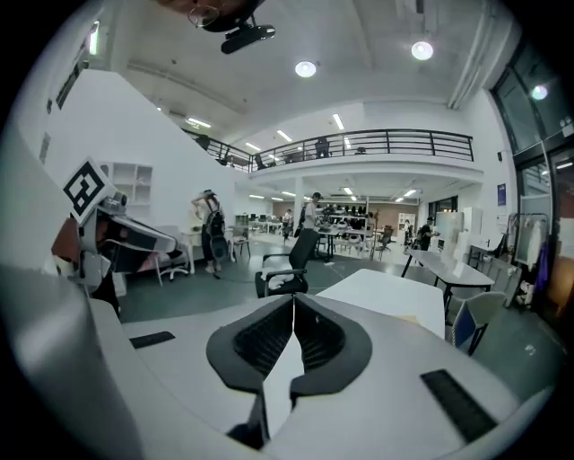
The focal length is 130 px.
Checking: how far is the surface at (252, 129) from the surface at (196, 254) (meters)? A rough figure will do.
roughly 3.74 meters
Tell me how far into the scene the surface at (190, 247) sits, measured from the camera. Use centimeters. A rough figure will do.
The surface at (190, 247) sits about 233 centimeters away.
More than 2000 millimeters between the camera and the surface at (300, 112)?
yes
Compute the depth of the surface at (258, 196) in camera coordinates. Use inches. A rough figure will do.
It's 198 inches away.
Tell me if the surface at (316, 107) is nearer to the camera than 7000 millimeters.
yes
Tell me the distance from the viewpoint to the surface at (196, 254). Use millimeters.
Looks like 2641 millimeters.
